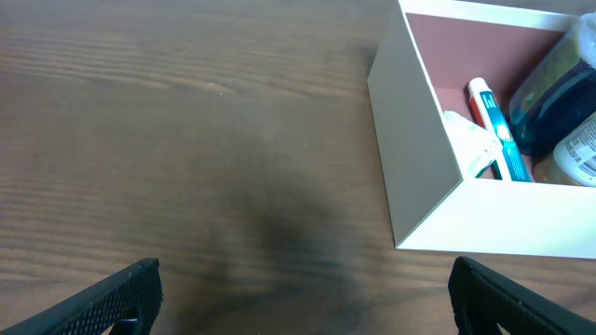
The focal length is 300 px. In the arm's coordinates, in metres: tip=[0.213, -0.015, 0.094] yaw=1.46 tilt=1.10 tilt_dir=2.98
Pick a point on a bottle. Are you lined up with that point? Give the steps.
Bottle: at (553, 100)
Spot straight below the gripper: (277, 330)
Error right in the image ≈ 0.210 m
Error up in the image ≈ 0.161 m
Image right, in the arm's axes = (cos(yaw), sin(yaw)) = (cos(1.46), sin(1.46)) = (0.111, 0.994)
Image up, in the arm's axes = (-sin(yaw), cos(yaw)) = (-0.994, 0.111)
Move = error right × image right + error up × image up = 0.210 × (0.111, 0.994) + 0.161 × (-0.994, 0.111) = (-0.137, 0.227) m
New position = tip + move = (0.213, -0.015) + (-0.137, 0.227) = (0.076, 0.212) m
Distance to move = √((-0.137)² + 0.227²) = 0.265 m
Lined up (within 0.02 m)? 0.265 ≥ 0.02, so no
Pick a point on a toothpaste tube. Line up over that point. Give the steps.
Toothpaste tube: at (512, 171)
Spot straight below the gripper: (277, 330)
Error right in the image ≈ 0.191 m
Error up in the image ≈ 0.122 m
Image right, in the arm's axes = (cos(yaw), sin(yaw)) = (cos(1.46), sin(1.46)) = (0.111, 0.994)
Image up, in the arm's axes = (-sin(yaw), cos(yaw)) = (-0.994, 0.111)
Move = error right × image right + error up × image up = 0.191 × (0.111, 0.994) + 0.122 × (-0.994, 0.111) = (-0.100, 0.203) m
New position = tip + move = (0.213, -0.015) + (-0.100, 0.203) = (0.113, 0.188) m
Distance to move = √((-0.100)² + 0.203²) = 0.226 m
Lined up before moving (within 0.02 m)? 0.226 ≥ 0.02, so no
